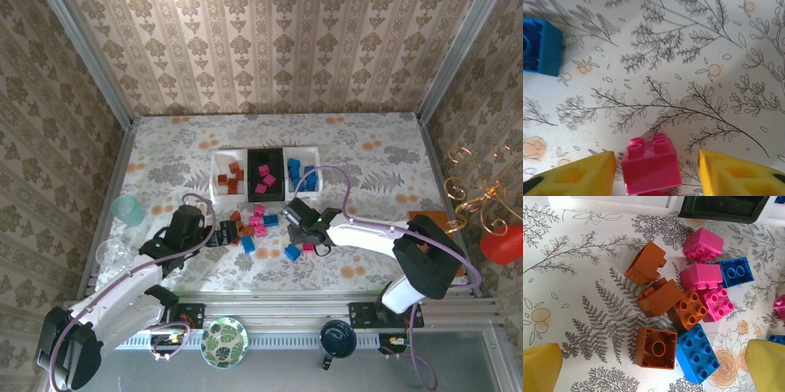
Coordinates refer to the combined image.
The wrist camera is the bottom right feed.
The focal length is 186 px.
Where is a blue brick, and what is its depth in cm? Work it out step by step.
Location: (698, 353)
Edges: (684, 332), (706, 378)
Size in the image = √((706 − 684)² + (378 − 332)²) = 51 px
Actual size ≈ 4.7 cm
Depth = focal length × actual size / size in the image = 186 × 4.7 / 51 = 17.1 cm
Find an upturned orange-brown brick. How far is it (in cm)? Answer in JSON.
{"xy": [656, 347], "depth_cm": 16.5}
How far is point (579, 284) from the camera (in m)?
0.166
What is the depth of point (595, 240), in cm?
18.2
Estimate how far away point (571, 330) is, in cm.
15.5
